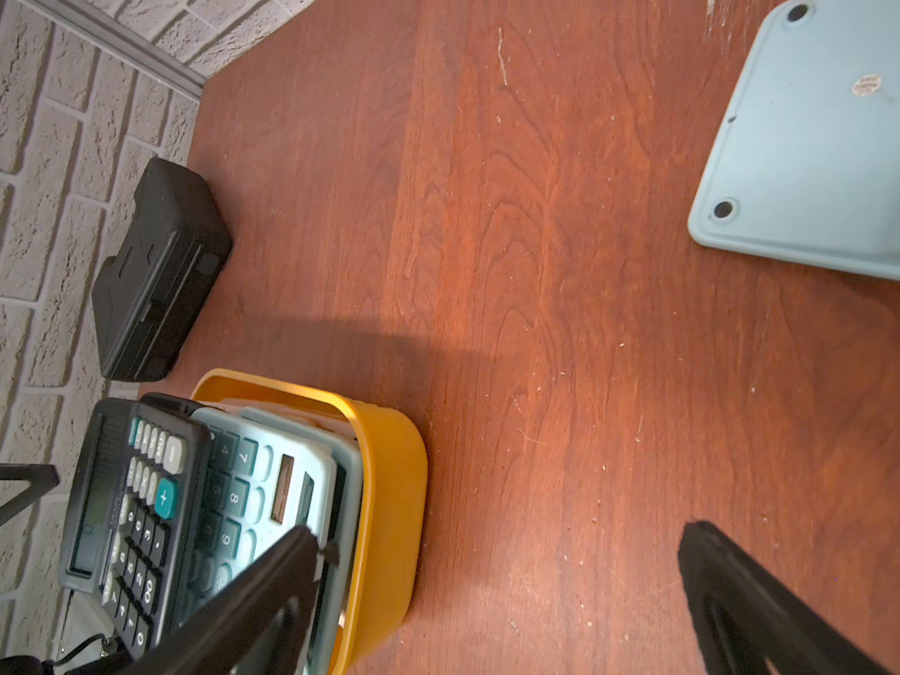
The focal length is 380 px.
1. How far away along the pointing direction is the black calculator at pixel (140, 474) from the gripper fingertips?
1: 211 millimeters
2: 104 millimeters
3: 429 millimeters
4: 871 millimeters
2
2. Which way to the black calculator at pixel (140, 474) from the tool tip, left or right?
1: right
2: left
2
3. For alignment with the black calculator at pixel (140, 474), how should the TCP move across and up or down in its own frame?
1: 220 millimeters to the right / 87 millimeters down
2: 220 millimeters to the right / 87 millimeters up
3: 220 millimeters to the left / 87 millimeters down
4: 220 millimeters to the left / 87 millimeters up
3
